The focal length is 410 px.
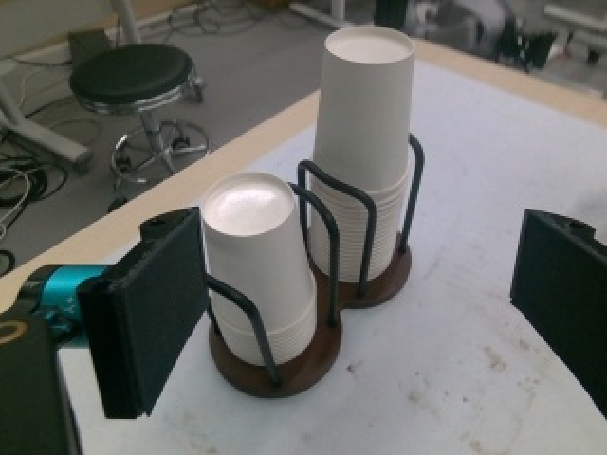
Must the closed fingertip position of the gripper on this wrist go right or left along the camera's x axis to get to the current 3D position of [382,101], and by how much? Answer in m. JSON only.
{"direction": "right", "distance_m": 0.032}

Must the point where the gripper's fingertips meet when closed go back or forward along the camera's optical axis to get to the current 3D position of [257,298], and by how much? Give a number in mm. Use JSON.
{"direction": "forward", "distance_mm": 141}

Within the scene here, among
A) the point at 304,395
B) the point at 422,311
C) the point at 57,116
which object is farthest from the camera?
the point at 57,116

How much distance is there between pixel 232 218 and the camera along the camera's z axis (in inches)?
9.01

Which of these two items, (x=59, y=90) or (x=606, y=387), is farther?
(x=59, y=90)

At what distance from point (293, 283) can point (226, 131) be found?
58.28 inches

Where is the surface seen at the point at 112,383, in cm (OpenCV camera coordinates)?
(-3.2, 2.7, 7.1)

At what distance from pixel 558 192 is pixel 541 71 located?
1683 mm

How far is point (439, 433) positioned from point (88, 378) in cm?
26.5

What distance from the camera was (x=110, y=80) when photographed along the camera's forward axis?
1.08 metres

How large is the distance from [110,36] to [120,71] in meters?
1.36

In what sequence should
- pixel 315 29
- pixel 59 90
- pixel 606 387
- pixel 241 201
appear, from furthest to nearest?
1. pixel 315 29
2. pixel 59 90
3. pixel 241 201
4. pixel 606 387

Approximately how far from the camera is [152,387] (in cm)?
7.6

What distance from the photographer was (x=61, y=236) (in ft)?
4.30

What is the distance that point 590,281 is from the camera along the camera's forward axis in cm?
7.6

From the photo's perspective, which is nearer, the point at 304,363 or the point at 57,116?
the point at 304,363

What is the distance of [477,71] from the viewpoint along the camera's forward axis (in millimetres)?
664

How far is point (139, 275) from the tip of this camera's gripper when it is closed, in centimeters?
5.9

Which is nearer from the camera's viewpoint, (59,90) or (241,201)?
(241,201)

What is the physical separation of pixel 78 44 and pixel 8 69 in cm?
33.2

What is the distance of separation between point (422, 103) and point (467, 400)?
1.373 ft

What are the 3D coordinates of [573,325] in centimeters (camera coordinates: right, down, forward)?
(5.5, 2.0, 8.1)

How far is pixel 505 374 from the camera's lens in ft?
1.03

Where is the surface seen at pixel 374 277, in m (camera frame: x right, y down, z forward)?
(0.063, 0.044, 0.362)

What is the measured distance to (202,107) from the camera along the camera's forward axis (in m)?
1.77

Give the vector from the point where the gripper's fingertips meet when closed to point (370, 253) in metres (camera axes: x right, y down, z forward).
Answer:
(0.036, 0.012, 0.195)

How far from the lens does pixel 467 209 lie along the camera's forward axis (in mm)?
436
